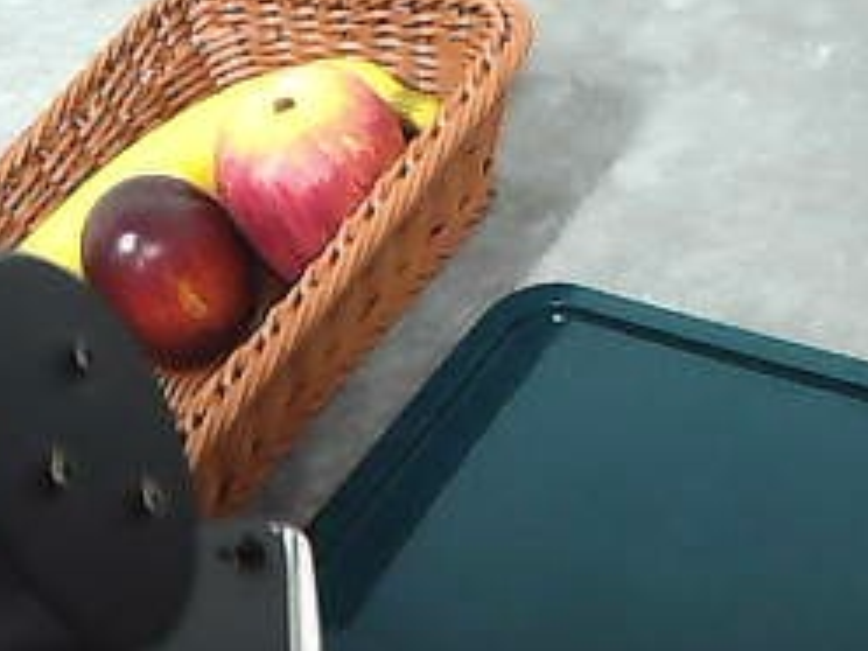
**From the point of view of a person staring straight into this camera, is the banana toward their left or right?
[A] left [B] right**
B

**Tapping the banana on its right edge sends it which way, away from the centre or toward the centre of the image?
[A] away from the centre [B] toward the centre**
A

